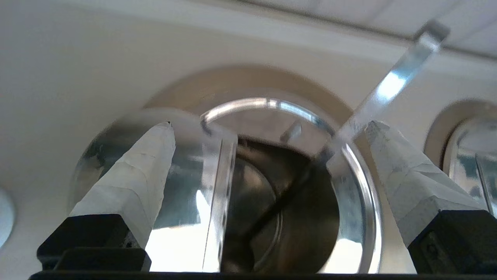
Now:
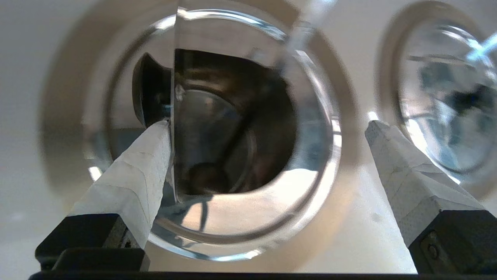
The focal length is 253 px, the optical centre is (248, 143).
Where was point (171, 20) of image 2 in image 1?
[230, 106]
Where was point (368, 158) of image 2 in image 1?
hidden
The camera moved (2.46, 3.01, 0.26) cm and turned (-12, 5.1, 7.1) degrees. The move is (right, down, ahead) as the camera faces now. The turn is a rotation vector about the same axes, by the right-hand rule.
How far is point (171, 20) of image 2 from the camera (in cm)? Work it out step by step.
Match in image 1: (230, 106)
Lens distortion: small
Corrected for the turn = (230, 106) rotated by (12, -5.1, -7.1) degrees = (197, 53)
Parallax in y = 53 - 20 = 33 px
Pixels from centre = 53 - 143 = -90 px
Depth = (focal length * move down - pixels from centre * move ahead) / parallax = (253 * 3.01 - (-90) * 0.26) / 33 = (761.53 - (-23.4)) / 33 = 784.93 / 33 = 23.8 cm
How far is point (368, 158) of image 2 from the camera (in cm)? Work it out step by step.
Match in image 1: hidden, so can't triangulate
Depth by eye ~ 31.4 cm
